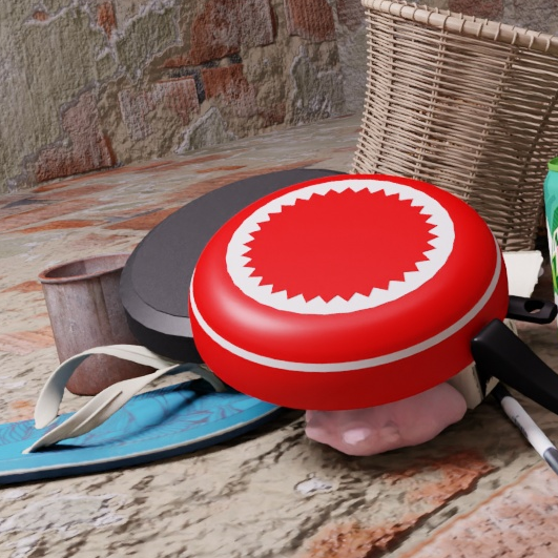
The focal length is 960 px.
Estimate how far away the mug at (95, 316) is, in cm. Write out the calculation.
Edges: (69, 260), (96, 394)
True size ~ 12.0 cm
Size in the image = sqrt((96 - 69)**2 + (394 - 260)**2) = 137 px
Distance = focal length * true size / size in the image = 960 * 12.0 / 137 = 84.1 cm
